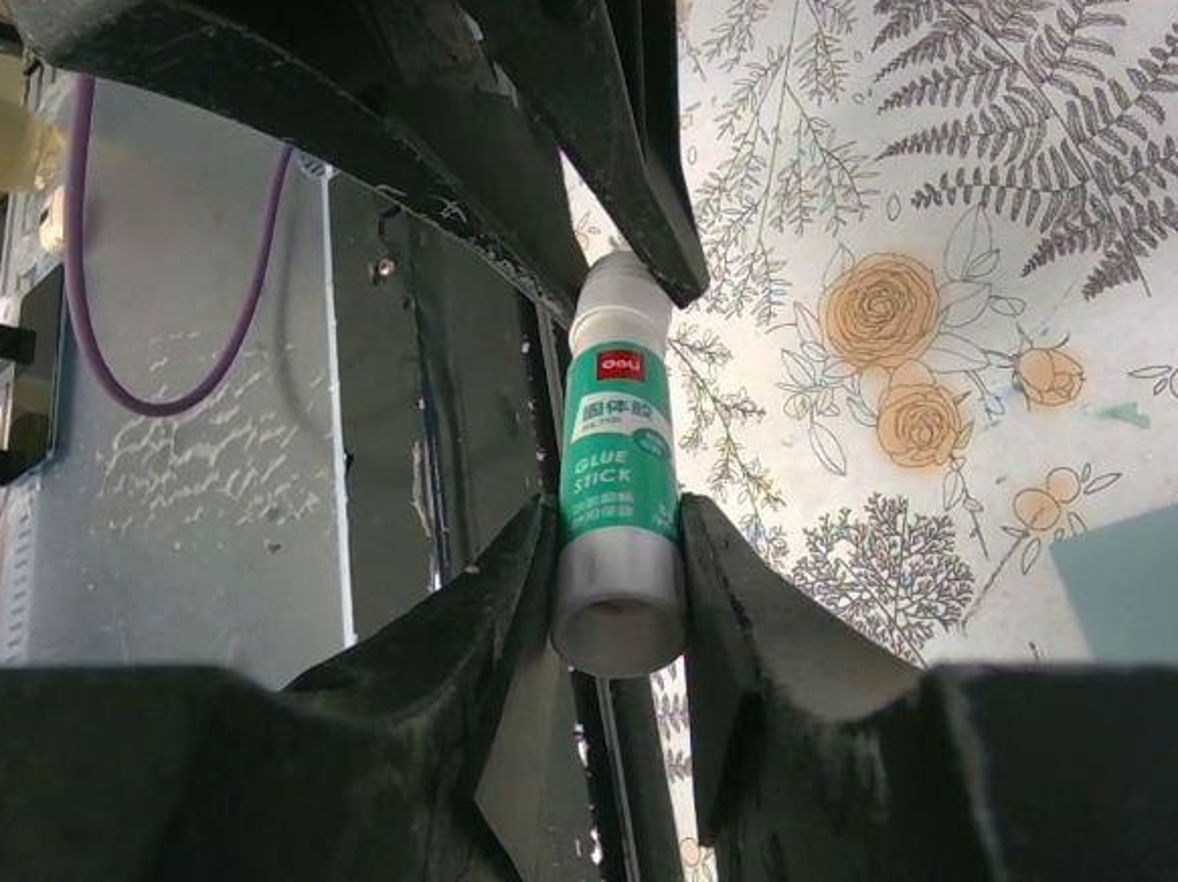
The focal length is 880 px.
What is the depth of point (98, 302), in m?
0.640
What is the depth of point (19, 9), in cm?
10.5
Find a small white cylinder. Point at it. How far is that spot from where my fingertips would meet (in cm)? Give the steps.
Where the fingertips would meet: pixel (620, 514), depth: about 14.9 cm
Small white cylinder: pixel (620, 618), depth: about 11.9 cm
Forward = object depth - fingertip depth = 11.9 - 14.9 = -3.0 cm
Right of the fingertips: about 0.0 cm
Down from the fingertips: about 1.0 cm
Distance = sqrt(forward^2 + right^2 + down^2) = sqrt((-3.0)^2 + 0.0^2 + 1.0^2) = 3.2 cm
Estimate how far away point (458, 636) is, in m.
0.086
